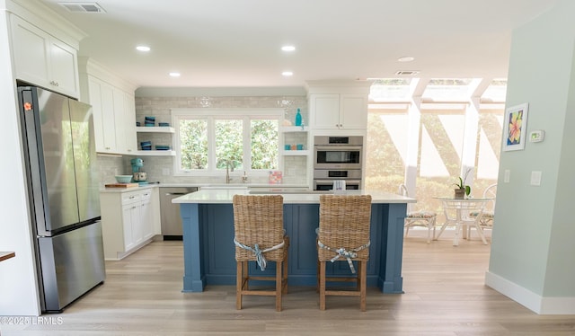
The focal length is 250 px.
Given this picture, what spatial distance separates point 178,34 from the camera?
243 cm

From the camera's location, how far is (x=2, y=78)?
5.98 ft

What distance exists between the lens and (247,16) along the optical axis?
212cm

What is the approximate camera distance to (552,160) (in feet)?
6.54

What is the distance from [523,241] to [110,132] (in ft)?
16.4

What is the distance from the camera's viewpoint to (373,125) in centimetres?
457

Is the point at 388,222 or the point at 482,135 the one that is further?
the point at 482,135

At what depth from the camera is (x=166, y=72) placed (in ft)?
11.7

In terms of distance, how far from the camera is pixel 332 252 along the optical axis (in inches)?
83.2

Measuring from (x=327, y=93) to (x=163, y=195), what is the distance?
3164mm

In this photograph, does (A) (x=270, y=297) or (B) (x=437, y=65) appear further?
(B) (x=437, y=65)

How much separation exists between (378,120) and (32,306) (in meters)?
4.95

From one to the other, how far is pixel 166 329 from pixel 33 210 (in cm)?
141

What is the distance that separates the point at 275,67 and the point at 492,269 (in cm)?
345

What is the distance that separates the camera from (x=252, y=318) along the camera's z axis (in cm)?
208

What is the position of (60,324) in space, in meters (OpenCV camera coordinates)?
(-1.81, 1.25, 1.99)

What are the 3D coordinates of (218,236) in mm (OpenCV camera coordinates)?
(-723, 723, 2613)

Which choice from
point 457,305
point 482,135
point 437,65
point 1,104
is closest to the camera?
point 1,104

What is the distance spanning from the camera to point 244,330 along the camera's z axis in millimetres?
1933

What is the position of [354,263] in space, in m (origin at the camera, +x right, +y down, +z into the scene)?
(0.72, 1.02, 2.66)

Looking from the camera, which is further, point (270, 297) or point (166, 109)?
point (166, 109)

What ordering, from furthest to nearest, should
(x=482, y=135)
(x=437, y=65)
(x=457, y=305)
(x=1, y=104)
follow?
1. (x=482, y=135)
2. (x=437, y=65)
3. (x=457, y=305)
4. (x=1, y=104)

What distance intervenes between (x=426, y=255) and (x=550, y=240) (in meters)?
1.63
